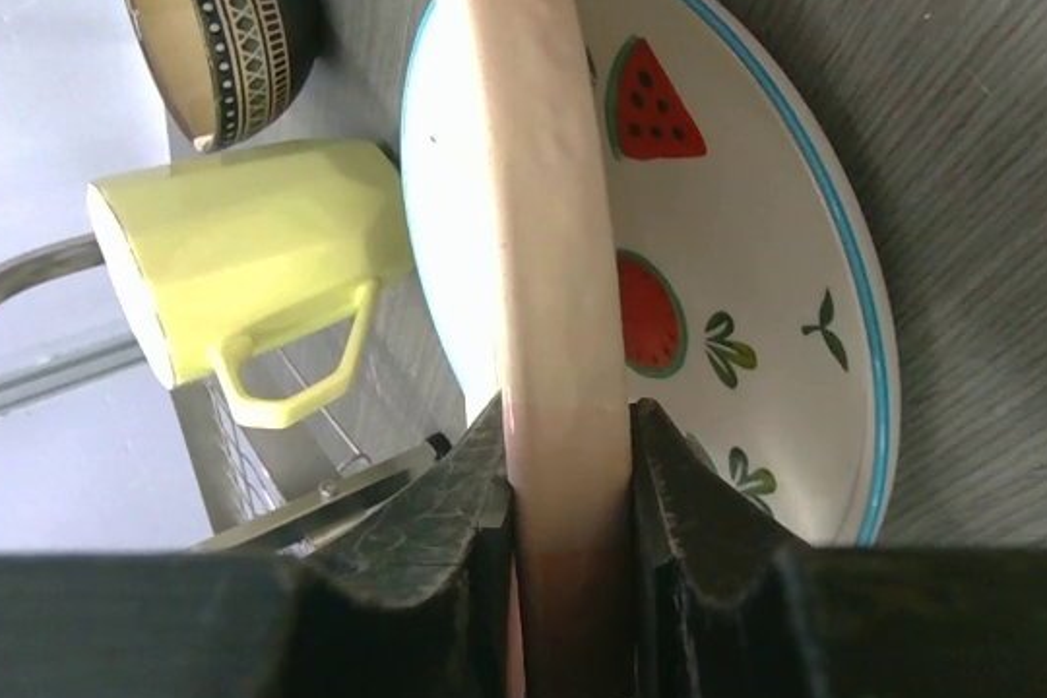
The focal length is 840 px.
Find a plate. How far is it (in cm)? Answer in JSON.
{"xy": [755, 299], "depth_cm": 20.5}
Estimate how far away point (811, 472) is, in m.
0.209
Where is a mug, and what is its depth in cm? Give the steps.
Position in the image: (251, 237)
Edge pixels: (235, 153), (285, 425)
Apparent size = √((285 - 235)² + (425 - 153)²) = 277 px
Physical size ≈ 10.6 cm
Distance = focal length · physical size / apparent size = 840 · 10.6 / 277 = 32.1 cm
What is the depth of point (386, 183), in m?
0.343
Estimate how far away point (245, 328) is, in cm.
30.7
